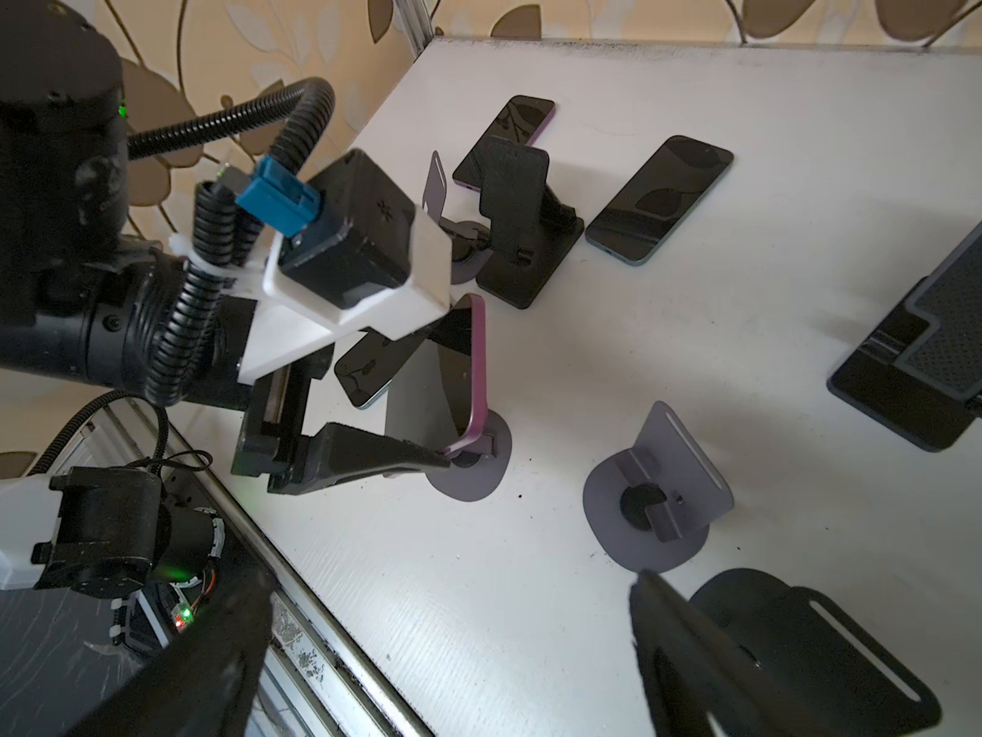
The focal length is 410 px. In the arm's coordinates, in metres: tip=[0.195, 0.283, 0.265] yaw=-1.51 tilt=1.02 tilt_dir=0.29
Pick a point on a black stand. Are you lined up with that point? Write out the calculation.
Black stand: at (715, 638)
Going straight down, the gripper lands at: (566, 606)
Gap right in the image ~ 0.053 m
Gap up in the image ~ -0.006 m
Image right, in the arm's axes = (cos(yaw), sin(yaw)) = (cos(-1.51), sin(-1.51)) = (0.061, -0.998)
Image up, in the arm's axes = (-sin(yaw), cos(yaw)) = (0.998, 0.061)
Move = gap right * image right + gap up * image up = 0.053 * (0.061, -0.998) + (-0.006) * (0.998, 0.061) = (-0.003, -0.053) m
New position = tip + move = (0.195, 0.283) + (-0.003, -0.053) = (0.192, 0.230) m
Length of the move = sqrt((-0.003)**2 + (-0.053)**2) = 0.053 m
Lined up (within 0.02 m)? 0.053 >= 0.02, so no
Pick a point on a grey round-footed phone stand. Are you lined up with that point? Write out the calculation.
Grey round-footed phone stand: at (478, 469)
Going straight down, the gripper lands at: (566, 606)
Gap right in the image ~ -0.063 m
Gap up in the image ~ 0.100 m
Image right, in the arm's axes = (cos(yaw), sin(yaw)) = (cos(-1.51), sin(-1.51)) = (0.061, -0.998)
Image up, in the arm's axes = (-sin(yaw), cos(yaw)) = (0.998, 0.061)
Move = gap right * image right + gap up * image up = -0.063 * (0.061, -0.998) + 0.100 * (0.998, 0.061) = (0.096, 0.069) m
New position = tip + move = (0.195, 0.283) + (0.096, 0.069) = (0.291, 0.352) m
Length of the move = sqrt(0.096**2 + 0.069**2) = 0.118 m
Lined up (within 0.02 m)? 0.118 >= 0.02, so no
